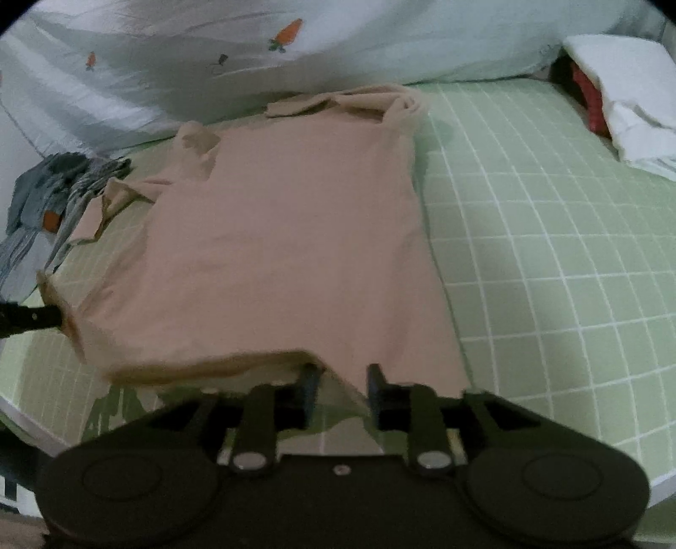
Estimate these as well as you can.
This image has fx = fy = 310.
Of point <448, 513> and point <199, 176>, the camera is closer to point <448, 513>.
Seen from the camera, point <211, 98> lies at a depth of 48 centimetres.
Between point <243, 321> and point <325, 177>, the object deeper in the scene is point <325, 177>.
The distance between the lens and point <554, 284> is 21 centimetres.
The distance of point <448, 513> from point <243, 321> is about 23 centimetres.
